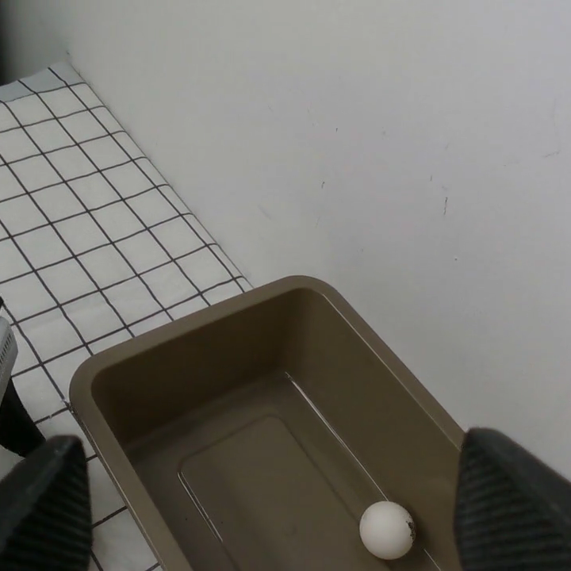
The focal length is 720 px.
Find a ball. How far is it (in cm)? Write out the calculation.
Position in the image: (385, 522)
Edge pixels: (359, 530), (415, 530)
Size in the image = 415 − 359 = 56 px
Real size ≈ 4.0 cm
Distance from the camera = focal length × real size ÷ size in the image = 720 × 4.0 ÷ 56 = 51.4 cm
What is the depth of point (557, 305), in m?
0.421
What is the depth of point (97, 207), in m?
0.728
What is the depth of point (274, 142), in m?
0.593
